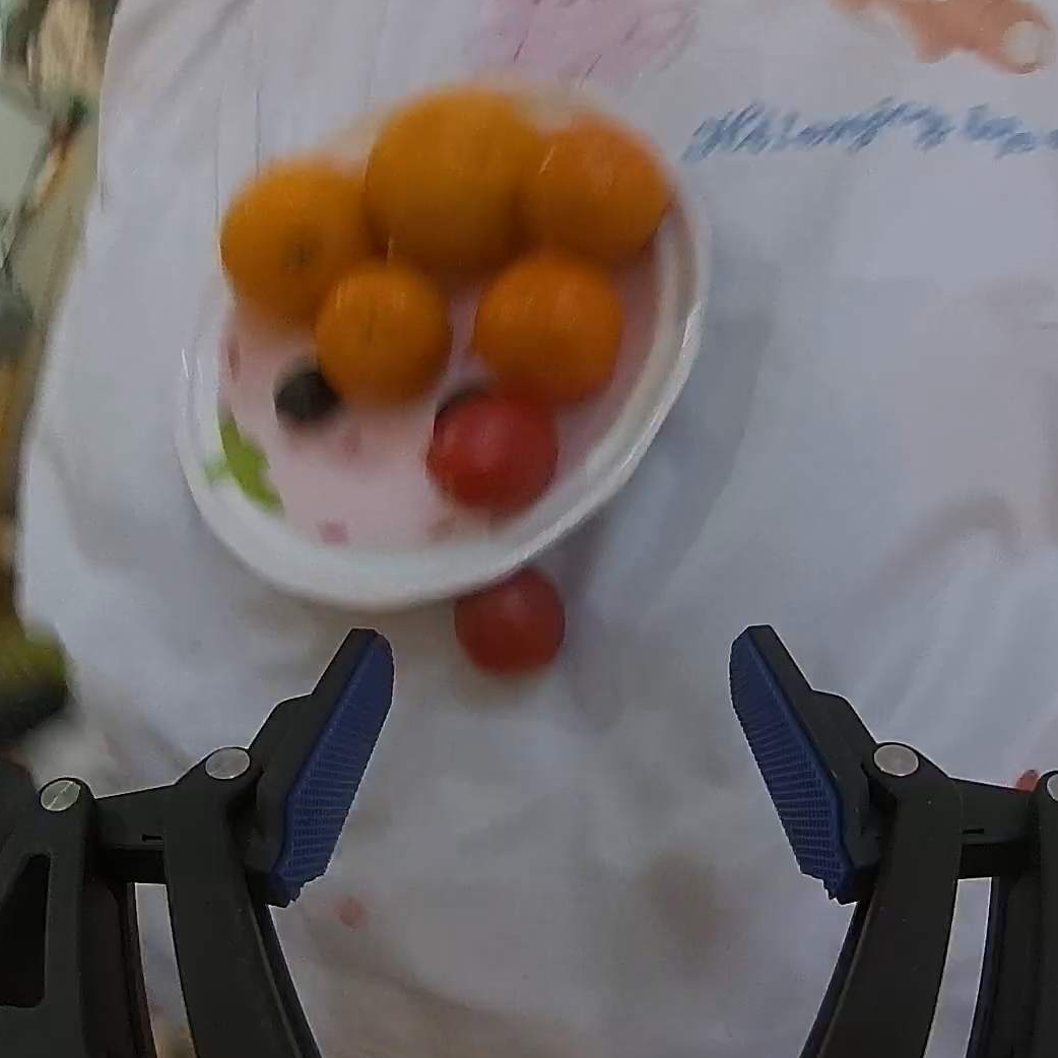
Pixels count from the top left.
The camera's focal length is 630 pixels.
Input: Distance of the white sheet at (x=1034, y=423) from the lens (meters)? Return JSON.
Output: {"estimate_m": 0.139}
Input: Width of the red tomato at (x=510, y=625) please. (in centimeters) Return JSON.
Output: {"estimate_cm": 3.0}
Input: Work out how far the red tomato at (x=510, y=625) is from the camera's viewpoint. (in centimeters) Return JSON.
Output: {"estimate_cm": 16.4}
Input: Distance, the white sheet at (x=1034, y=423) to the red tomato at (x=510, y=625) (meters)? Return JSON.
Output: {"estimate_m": 0.158}
